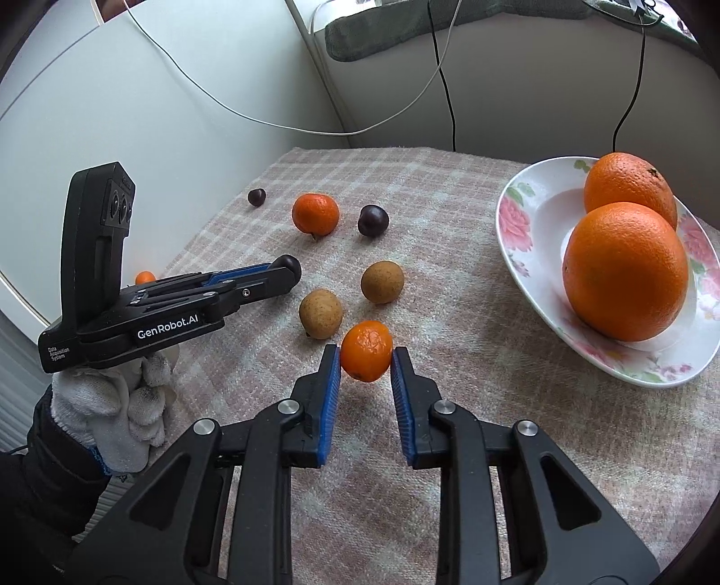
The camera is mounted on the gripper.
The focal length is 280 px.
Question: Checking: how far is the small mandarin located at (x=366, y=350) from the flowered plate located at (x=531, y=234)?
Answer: About 119 mm

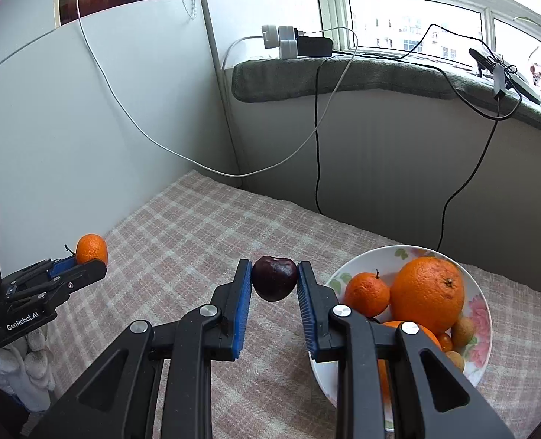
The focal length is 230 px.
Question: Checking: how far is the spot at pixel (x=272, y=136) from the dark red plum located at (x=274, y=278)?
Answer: About 386 mm

